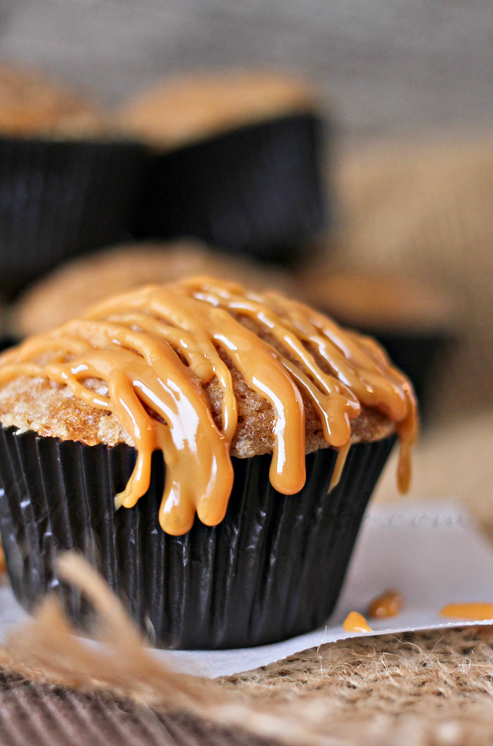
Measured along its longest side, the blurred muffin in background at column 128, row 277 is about 76 millimetres.
